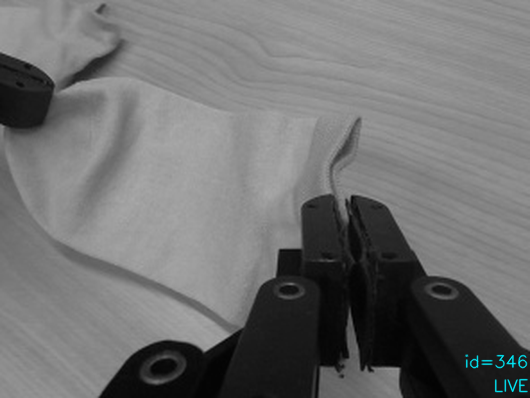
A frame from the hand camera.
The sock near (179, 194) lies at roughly 7.2 in from the camera.
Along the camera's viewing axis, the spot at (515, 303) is 5.5 in out.
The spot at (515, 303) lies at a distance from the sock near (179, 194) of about 5.8 in.
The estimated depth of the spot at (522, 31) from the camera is 8.3 in.
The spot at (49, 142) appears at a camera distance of 7.5 in.
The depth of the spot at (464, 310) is 2.4 in.
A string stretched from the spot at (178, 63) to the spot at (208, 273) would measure 6.0 in.
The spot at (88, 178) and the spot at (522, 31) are 9.7 in apart.
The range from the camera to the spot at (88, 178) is 7.2 in.
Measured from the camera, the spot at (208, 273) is 6.5 in away.
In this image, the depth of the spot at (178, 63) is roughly 10.1 in.
